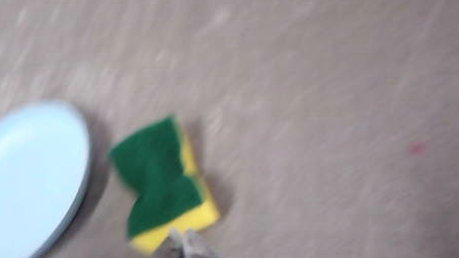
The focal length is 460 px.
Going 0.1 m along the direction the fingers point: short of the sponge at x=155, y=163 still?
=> Yep
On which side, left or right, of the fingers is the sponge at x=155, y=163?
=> left
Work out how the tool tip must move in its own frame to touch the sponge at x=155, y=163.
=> Left 0.020 m / down 0.062 m / forward 0.216 m
